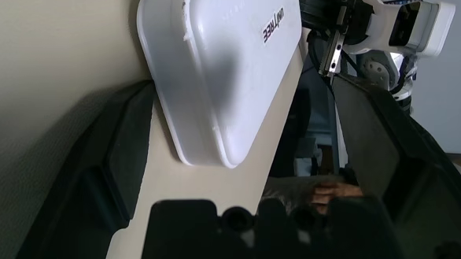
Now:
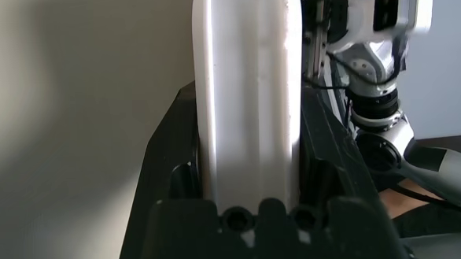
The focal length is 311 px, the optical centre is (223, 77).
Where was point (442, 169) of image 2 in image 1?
hidden
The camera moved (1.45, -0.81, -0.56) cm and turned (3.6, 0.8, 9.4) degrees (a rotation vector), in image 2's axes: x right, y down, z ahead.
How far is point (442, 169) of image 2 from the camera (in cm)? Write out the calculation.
In image 1: hidden, so can't triangulate
Depth ~ 43.3 cm
